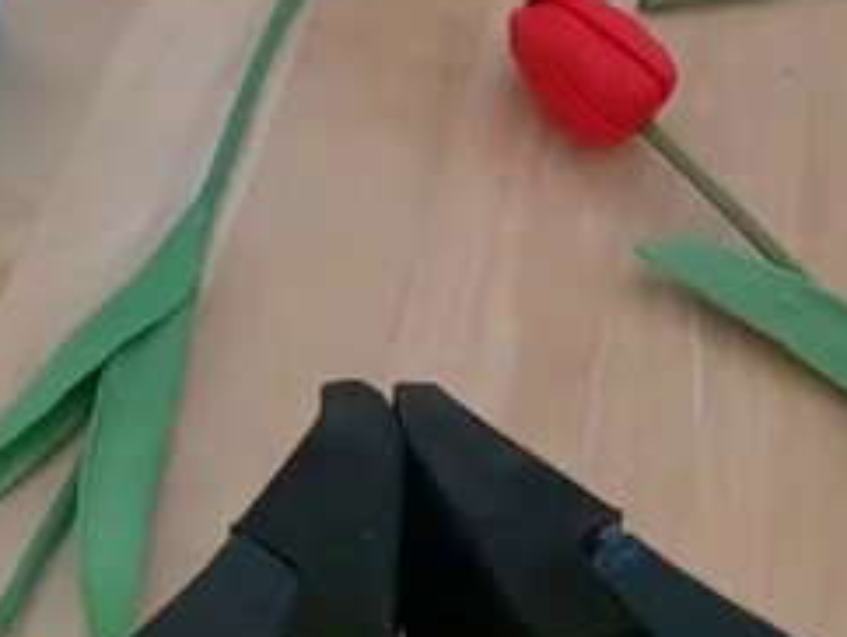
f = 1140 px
- Is the width of the bloom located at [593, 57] larger than 9 cm? Answer yes or no.
- no
- On screen, is the leaf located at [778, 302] positioned down or up compared with the bloom?
- down
- When the leaf is moved to the bloom, does it go right or left in the photo?
- left
